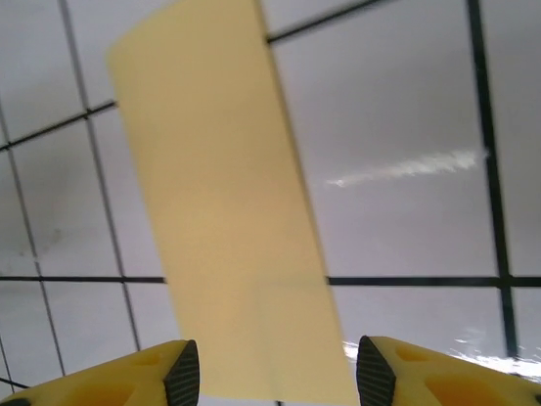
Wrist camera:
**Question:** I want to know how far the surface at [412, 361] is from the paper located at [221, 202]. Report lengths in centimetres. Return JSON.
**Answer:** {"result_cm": 12.4}

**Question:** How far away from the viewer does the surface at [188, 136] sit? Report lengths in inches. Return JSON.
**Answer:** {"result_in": 7.4}

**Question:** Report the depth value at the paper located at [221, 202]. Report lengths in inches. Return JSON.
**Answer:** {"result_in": 7.2}

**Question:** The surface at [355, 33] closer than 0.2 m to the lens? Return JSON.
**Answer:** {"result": true}

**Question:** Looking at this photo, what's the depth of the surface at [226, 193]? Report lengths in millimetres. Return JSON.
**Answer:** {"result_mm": 180}

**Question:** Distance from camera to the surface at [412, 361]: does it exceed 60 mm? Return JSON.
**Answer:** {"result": true}

